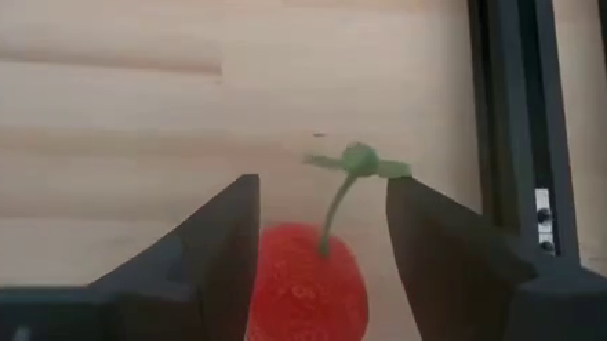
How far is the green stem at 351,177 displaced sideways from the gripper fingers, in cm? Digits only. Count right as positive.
1.1

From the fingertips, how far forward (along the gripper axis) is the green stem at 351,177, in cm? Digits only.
4.1

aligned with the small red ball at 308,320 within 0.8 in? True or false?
false

